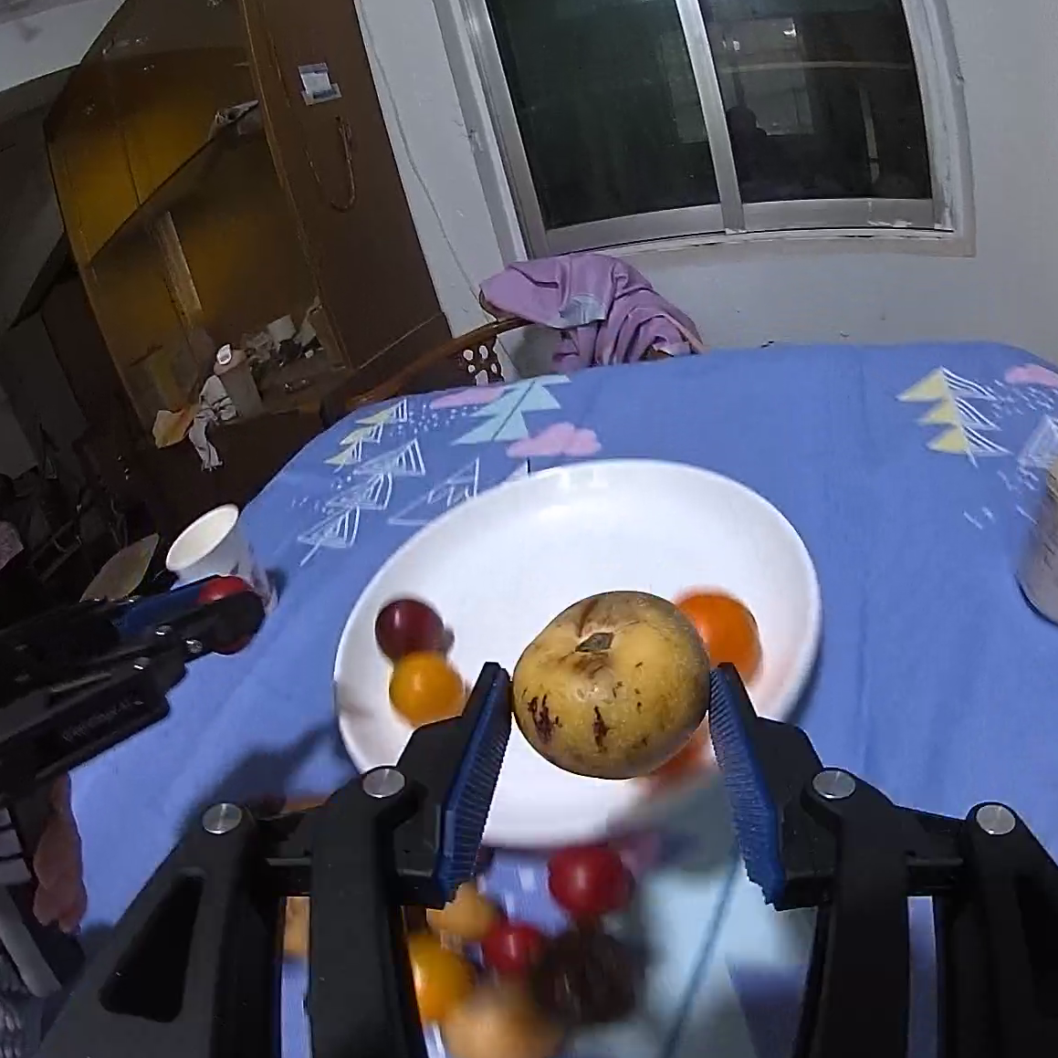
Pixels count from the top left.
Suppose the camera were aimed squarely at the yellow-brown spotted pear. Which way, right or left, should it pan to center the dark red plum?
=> left
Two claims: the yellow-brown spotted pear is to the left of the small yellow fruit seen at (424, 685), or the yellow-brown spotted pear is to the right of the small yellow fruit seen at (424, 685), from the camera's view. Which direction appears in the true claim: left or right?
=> right
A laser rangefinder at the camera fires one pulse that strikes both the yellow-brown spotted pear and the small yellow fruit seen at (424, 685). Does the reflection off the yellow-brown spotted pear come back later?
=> no
